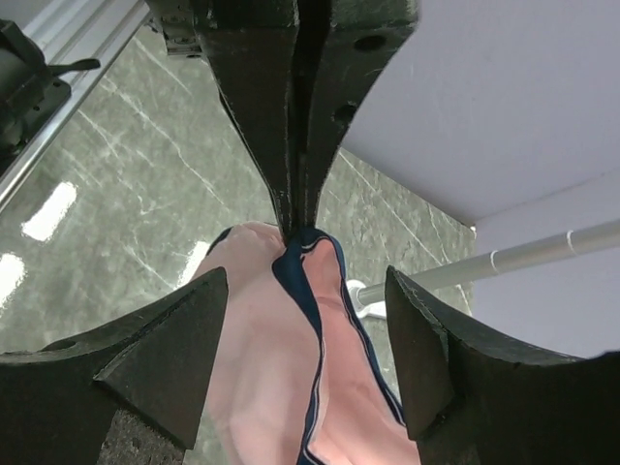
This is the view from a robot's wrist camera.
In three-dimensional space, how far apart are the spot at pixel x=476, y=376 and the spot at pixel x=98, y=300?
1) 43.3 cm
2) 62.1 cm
1
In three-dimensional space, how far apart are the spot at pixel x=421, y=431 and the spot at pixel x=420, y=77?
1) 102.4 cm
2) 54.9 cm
2
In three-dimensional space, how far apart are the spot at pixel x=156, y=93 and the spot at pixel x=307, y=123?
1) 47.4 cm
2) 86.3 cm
1
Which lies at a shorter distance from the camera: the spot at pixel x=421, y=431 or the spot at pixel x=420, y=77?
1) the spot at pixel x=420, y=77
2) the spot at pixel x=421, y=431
2
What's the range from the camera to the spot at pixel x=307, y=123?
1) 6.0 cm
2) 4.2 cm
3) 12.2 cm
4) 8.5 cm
3
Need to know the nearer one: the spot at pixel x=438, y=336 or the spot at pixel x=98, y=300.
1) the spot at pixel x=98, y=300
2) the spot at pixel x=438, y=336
2
